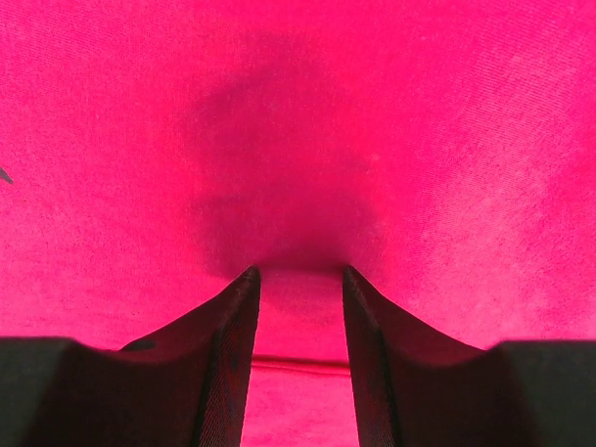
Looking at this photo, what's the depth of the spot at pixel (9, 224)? Roughly 13.9 cm.
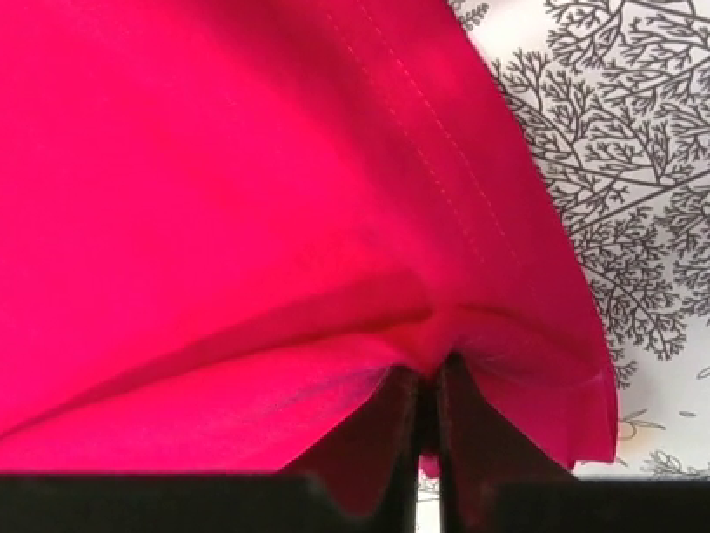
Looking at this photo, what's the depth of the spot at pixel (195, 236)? Roughly 15.9 cm.
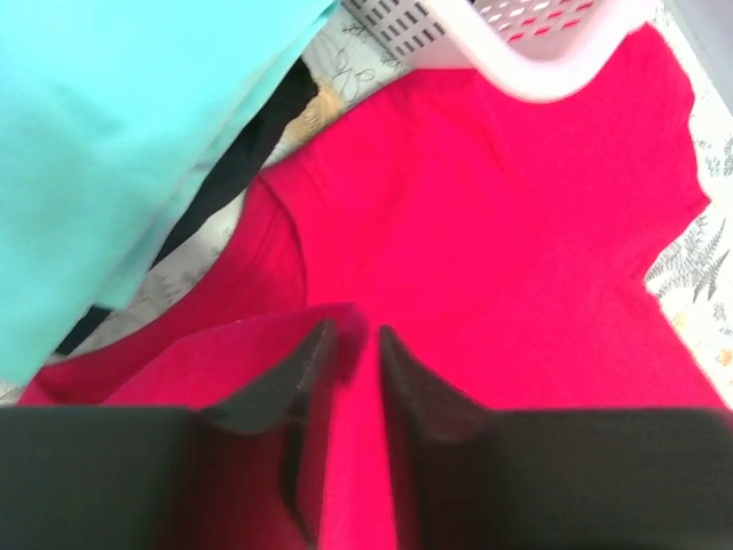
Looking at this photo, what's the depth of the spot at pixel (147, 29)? Roughly 16.3 cm.
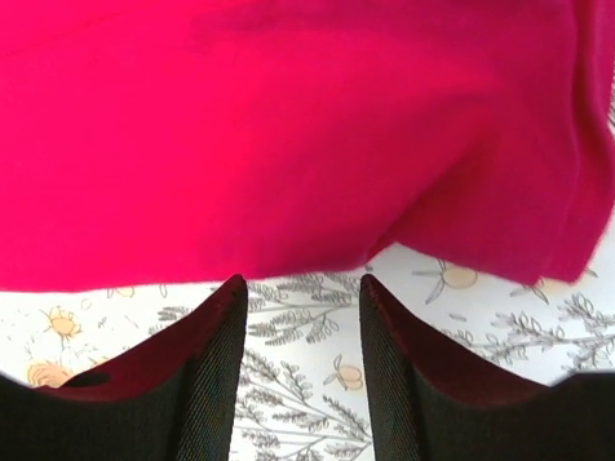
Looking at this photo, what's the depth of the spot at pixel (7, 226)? Roughly 18.8 cm.
